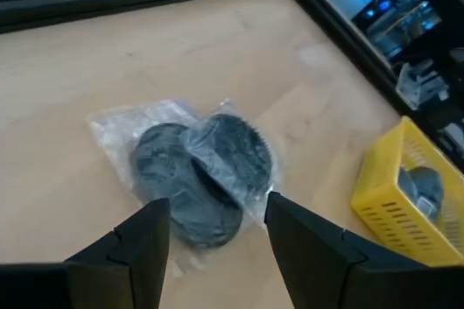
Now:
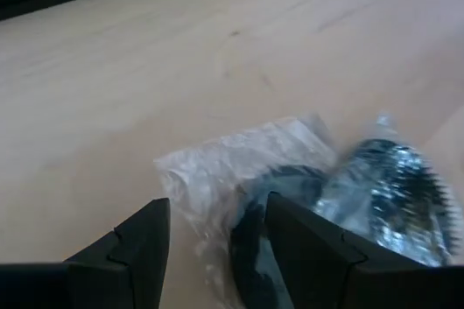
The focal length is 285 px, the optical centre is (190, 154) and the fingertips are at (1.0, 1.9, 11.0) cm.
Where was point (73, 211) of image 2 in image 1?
[31, 149]
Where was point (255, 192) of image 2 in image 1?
[149, 135]
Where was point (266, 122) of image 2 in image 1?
[153, 101]
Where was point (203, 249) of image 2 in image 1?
[124, 175]
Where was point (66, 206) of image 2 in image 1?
[27, 145]
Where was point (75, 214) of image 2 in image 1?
[33, 150]
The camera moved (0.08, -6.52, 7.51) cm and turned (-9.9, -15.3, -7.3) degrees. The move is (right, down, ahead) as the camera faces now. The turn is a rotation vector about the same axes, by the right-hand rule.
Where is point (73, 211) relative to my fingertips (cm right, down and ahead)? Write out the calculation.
Match in image 1: (31, 149)
Lens distortion: small
Corrected for the turn = (31, 149) rotated by (9.9, 15.3, 7.3) degrees = (122, 88)
Parallax in y = 88 − 211 = -123 px
Pixels from centre = 88 − 154 = -66 px
Depth = (focal length × move down − pixels from centre × move ahead) / parallax = (285 × (-6.52) − (-66) × 7.51) / (-123) = (-1858.2 − (-495.66)) / (-123) = -1362.54 / (-123) = 11.1 cm
Right of the camera = (x − centre x) × depth / focal length = (73 − 190) × 11.1 / 285 = -4.6 cm
Down from the camera = (y − centre y) × depth / focal length = (211 − 154) × 11.1 / 285 = 2.2 cm
Offset = (right, down, depth) − fingertips = (-4.6, 2.2, 11.1) − (1.0, 1.9, 11.0) = (-5.6, 0.3, 0.1) cm
Between the fingers? no
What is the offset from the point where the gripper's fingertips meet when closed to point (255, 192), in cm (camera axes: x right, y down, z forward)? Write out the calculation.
Match in image 1: (149, 135)
Lens distortion: small
Corrected for the turn = (149, 135) rotated by (9.9, 15.3, 7.3) degrees = (232, 84)
Parallax in y = 84 − 192 = -108 px
Pixels from centre = 84 − 154 = -70 px
Depth = (focal length × move down − pixels from centre × move ahead) / parallax = (285 × (-6.52) − (-70) × 7.51) / (-108) = (-1858.2 − (-525.7)) / (-108) = -1332.5 / (-108) = 12.3 cm
Right of the camera = (x − centre x) × depth / focal length = (255 − 190) × 12.3 / 285 = 2.8 cm
Down from the camera = (y − centre y) × depth / focal length = (192 − 154) × 12.3 / 285 = 1.6 cm
Offset = (right, down, depth) − fingertips = (2.8, 1.6, 12.3) − (1.0, 1.9, 11.0) = (1.8, -0.3, 1.3) cm
Between the fingers? maybe
